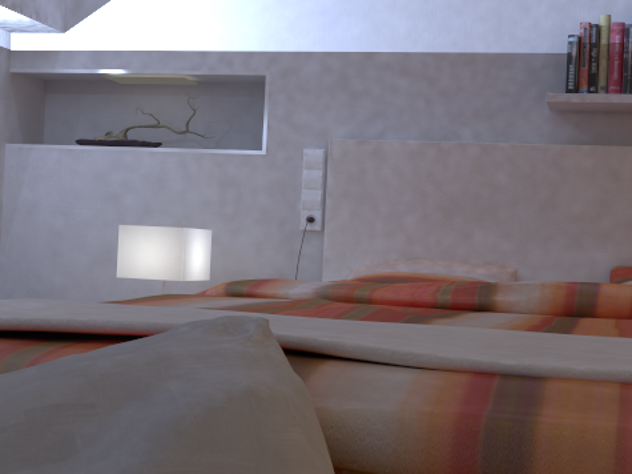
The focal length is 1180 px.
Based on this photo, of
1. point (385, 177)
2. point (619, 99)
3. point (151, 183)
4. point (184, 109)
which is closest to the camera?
point (619, 99)

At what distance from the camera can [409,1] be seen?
13.4 feet

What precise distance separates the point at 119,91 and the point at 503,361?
3.67 metres

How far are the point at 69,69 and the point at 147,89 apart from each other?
1.17 feet

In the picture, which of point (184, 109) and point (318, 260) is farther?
point (184, 109)

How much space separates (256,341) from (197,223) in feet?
10.3

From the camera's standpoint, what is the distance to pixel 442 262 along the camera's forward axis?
154 inches

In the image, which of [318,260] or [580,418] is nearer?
[580,418]

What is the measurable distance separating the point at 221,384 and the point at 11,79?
373 cm

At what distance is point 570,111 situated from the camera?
3.96 metres

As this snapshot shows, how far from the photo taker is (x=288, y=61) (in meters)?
4.20

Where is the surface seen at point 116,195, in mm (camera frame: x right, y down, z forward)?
(-736, -154, 4354)

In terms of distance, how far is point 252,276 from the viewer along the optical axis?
13.8 ft

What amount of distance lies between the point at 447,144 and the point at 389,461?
2924mm

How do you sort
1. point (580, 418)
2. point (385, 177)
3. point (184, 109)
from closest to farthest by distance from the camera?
point (580, 418)
point (385, 177)
point (184, 109)

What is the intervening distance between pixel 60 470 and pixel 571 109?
10.6ft

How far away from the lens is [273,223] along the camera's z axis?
420cm

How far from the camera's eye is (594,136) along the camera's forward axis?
12.9ft

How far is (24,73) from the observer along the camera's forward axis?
4.58m

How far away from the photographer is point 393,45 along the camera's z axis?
13.5 ft

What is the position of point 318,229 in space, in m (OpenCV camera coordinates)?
(0.01, -0.03, 4.14)

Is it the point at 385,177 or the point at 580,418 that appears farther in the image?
the point at 385,177

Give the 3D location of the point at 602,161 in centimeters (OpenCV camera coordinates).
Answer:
(93, -24, 383)
